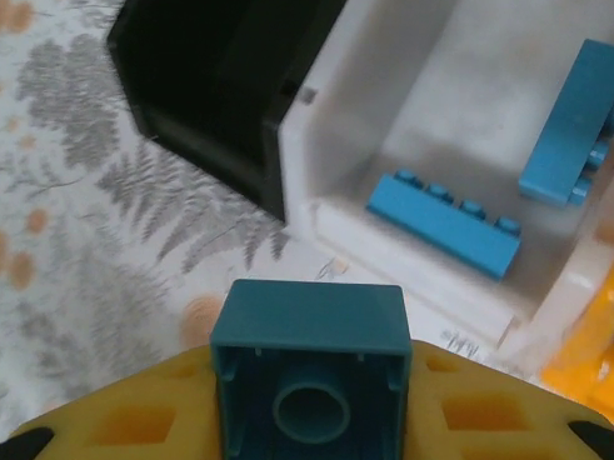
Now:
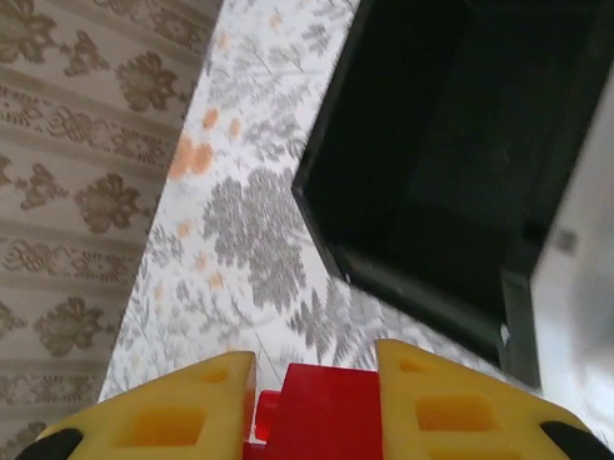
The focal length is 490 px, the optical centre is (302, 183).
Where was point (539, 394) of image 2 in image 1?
[287, 226]
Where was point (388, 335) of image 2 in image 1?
[185, 194]
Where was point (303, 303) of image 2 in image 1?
[114, 165]
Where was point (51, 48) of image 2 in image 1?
out of view
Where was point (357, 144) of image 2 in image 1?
[172, 12]
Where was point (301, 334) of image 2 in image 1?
[109, 193]
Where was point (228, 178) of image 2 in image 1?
[48, 41]
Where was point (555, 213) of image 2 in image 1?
[306, 74]
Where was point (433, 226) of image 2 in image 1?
[235, 102]
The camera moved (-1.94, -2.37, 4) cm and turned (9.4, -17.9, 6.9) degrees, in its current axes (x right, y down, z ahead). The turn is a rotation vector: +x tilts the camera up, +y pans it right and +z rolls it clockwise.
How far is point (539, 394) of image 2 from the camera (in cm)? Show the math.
Same point in image 1: (287, 226)
Lens distortion: small
Corrected for the turn = (287, 226) rotated by (-9.4, 17.9, -6.9) degrees = (457, 305)
Disparity in y = 305 − 394 = -89 px
Pixels from centre = 305 − 183 = 122 px
Depth = (focal length × move down − pixels from centre × move ahead) ÷ disparity = (490 × (-2.37) − 122 × 4) ÷ (-89) = (-1161.3 − 488) ÷ (-89) = -1649.3 ÷ (-89) = 18.5 cm
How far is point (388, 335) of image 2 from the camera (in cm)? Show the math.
Same point in image 1: (185, 194)
Lens distortion: small
Corrected for the turn = (185, 194) rotated by (-9.4, 17.9, -6.9) degrees = (347, 279)
Disparity in y = 279 − 335 = -56 px
Pixels from centre = 279 − 183 = 96 px
Depth = (focal length × move down − pixels from centre × move ahead) ÷ disparity = (490 × (-2.37) − 96 × 4) ÷ (-56) = (-1161.3 − 384) ÷ (-56) = -1545.3 ÷ (-56) = 27.6 cm
